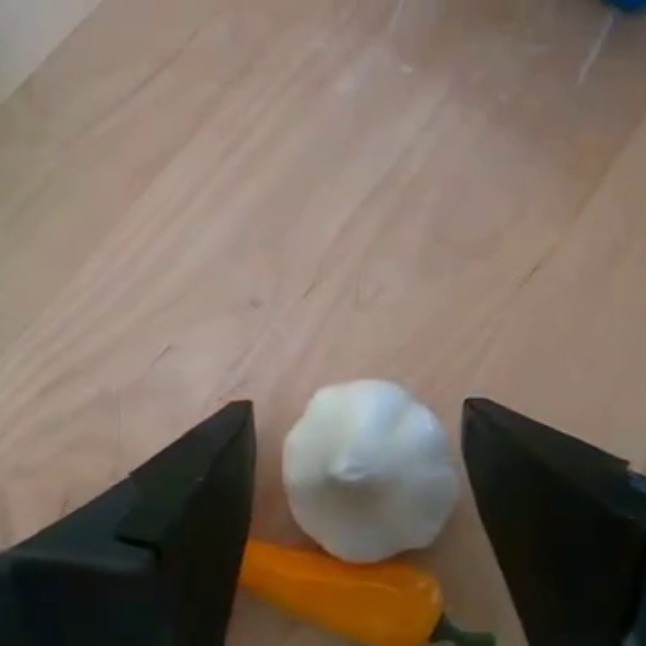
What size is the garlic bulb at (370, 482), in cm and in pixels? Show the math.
Real span: about 3.6 cm
Endpoints: (349, 383), (386, 557)
Span in the image = sqrt((386 - 349)^2 + (557 - 383)^2) = 178 px
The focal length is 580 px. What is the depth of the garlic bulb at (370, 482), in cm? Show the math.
Depth = focal length * real span / span in the image = 580 * 3.6 / 178 = 11.7 cm
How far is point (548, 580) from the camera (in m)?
0.07
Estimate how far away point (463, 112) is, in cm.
15.5
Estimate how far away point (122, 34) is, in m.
0.16
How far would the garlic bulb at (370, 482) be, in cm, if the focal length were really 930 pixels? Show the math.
Depth = focal length * real span / span in the image = 930 * 3.6 / 178 = 18.8 cm
